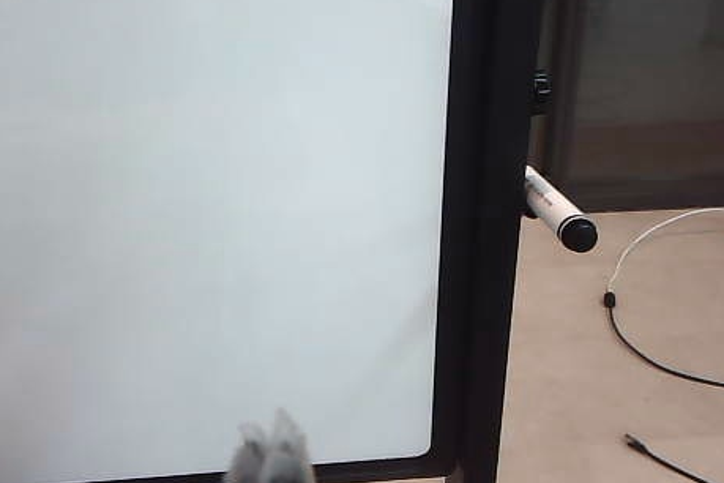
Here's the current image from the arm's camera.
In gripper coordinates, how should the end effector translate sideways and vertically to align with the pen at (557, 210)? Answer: Go 10.2 cm to the right and 9.5 cm down.
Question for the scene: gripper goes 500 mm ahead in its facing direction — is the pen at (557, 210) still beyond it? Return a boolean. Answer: False
